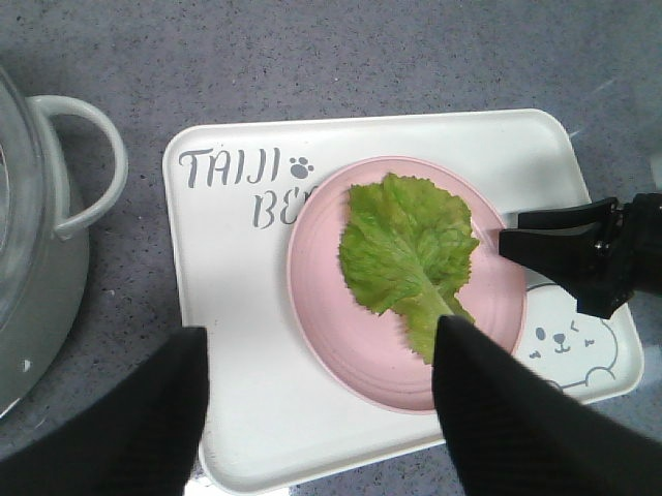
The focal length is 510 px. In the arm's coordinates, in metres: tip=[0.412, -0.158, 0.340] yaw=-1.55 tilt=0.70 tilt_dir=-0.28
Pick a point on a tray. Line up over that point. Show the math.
Tray: pixel (283, 426)
Spot straight below the gripper: (218, 367)
Gap right in the picture ~ 0.046 m
Gap up in the picture ~ -0.039 m
Picture right, in the arm's axes = (cos(yaw), sin(yaw)) = (cos(-1.55), sin(-1.55)) = (0.021, -1.000)
Picture up, in the arm's axes = (-sin(yaw), cos(yaw)) = (1.000, 0.021)
Move = gap right * picture right + gap up * picture up = 0.046 * (0.021, -1.000) + (-0.039) * (1.000, 0.021) = (-0.038, -0.047) m
New position = tip + move = (0.412, -0.158) + (-0.038, -0.047) = (0.374, -0.205) m
Distance to move = sqrt((-0.038)**2 + (-0.047)**2) = 0.060 m
Lined up before the move (within 0.02 m)? 0.060 >= 0.02, so no
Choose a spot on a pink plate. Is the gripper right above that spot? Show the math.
Pink plate: pixel (359, 345)
Spot straight below the gripper: (218, 367)
Gap right in the picture ~ 0.103 m
Gap up in the picture ~ 0.016 m
Picture right, in the arm's axes = (cos(yaw), sin(yaw)) = (cos(-1.55), sin(-1.55)) = (0.021, -1.000)
Picture up, in the arm's axes = (-sin(yaw), cos(yaw)) = (1.000, 0.021)
Move = gap right * picture right + gap up * picture up = 0.103 * (0.021, -1.000) + 0.016 * (1.000, 0.021) = (0.018, -0.103) m
New position = tip + move = (0.412, -0.158) + (0.018, -0.103) = (0.430, -0.261) m
Distance to move = sqrt(0.018**2 + (-0.103)**2) = 0.105 m
Lined up (within 0.02 m)? 0.105 >= 0.02, so no
